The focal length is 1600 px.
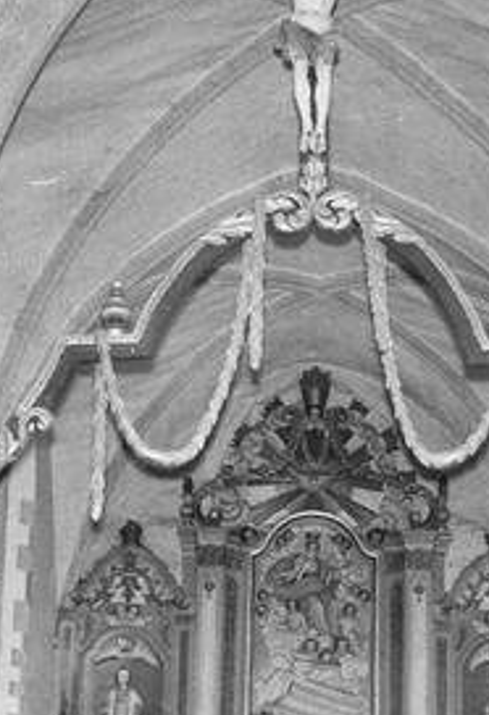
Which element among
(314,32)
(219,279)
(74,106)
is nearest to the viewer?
(314,32)

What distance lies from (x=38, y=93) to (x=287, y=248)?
4200 mm

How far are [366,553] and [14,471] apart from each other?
4.33m

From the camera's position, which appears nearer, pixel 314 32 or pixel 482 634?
pixel 314 32

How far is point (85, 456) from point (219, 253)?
873 centimetres

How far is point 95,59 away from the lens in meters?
12.8

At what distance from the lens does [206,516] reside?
17859 millimetres

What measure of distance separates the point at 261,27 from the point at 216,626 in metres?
7.20

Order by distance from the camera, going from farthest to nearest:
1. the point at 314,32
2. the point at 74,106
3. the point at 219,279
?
the point at 219,279 → the point at 74,106 → the point at 314,32

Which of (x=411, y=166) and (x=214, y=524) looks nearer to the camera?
(x=411, y=166)

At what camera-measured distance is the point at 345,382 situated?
1904cm

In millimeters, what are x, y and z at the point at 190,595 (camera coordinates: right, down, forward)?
(-609, 2679, 17942)

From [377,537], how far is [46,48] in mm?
9260

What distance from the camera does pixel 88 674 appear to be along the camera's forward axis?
1794 cm

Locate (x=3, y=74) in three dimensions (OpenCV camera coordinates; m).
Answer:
(-1.41, -1.65, 9.64)

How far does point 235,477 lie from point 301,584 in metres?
1.43

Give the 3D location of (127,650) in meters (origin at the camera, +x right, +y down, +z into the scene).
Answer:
(-1.33, 3.33, 18.07)

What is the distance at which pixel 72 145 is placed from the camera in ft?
44.2

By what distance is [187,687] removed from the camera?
1762 centimetres

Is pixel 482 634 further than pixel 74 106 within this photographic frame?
Yes

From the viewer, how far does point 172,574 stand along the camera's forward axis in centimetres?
1838

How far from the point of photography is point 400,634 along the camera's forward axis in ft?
57.8

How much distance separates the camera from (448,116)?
13721 millimetres
